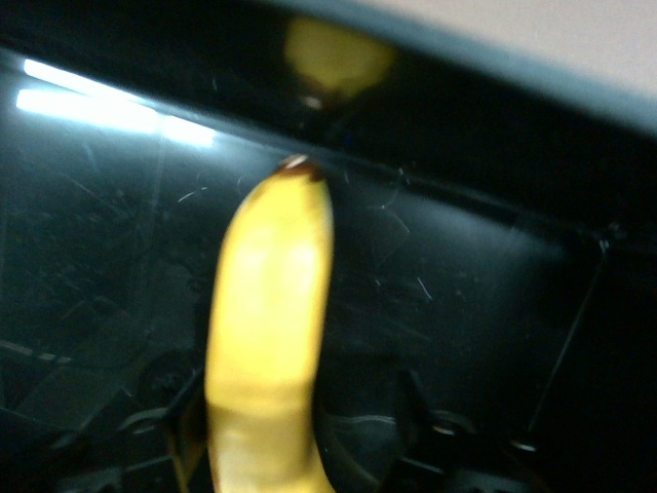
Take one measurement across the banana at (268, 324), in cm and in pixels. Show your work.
Real size ≈ 3.9 cm
Edges: (209, 324), (323, 324)
Apparent size = 323 − 209 = 114 px
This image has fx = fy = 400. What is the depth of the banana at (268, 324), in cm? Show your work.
Depth = focal length × real size / apparent size = 400 × 3.9 / 114 = 13.7 cm
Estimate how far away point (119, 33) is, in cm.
10.8
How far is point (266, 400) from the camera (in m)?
0.14
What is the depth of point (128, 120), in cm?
14.8
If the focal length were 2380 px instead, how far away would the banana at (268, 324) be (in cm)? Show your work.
Depth = focal length × real size / apparent size = 2380 × 3.9 / 114 = 81.4 cm
